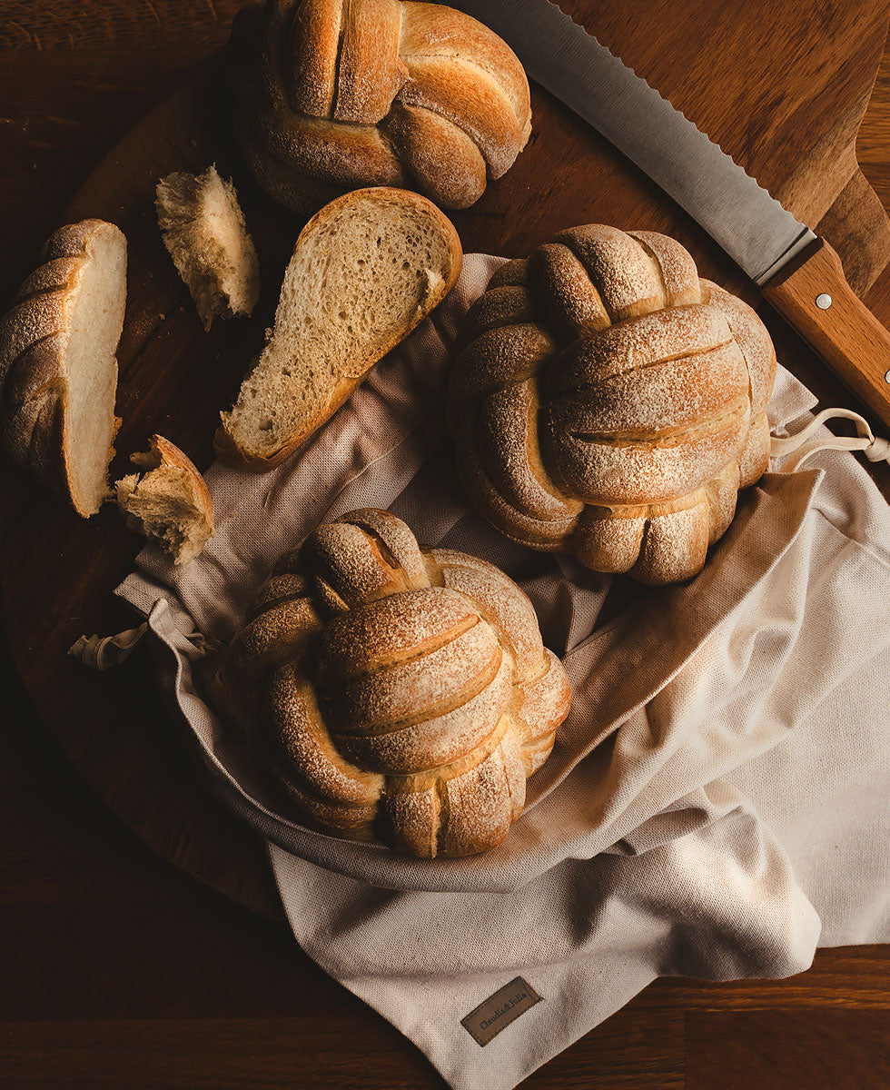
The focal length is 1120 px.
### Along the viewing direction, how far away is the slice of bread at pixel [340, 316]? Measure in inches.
18.6 inches

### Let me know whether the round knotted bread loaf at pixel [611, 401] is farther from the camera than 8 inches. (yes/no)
yes

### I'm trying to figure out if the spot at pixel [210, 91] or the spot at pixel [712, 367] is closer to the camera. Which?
the spot at pixel [712, 367]

